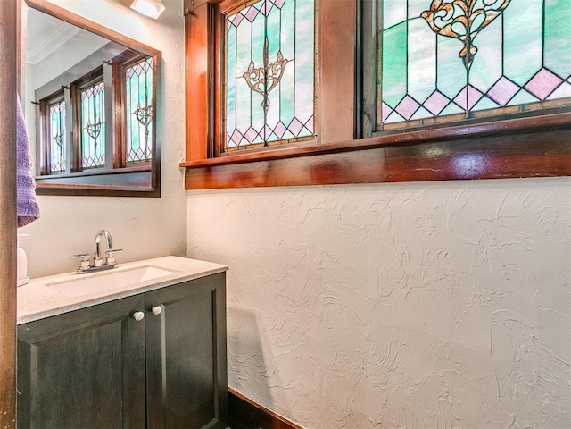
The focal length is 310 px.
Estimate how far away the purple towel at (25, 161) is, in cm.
77.8
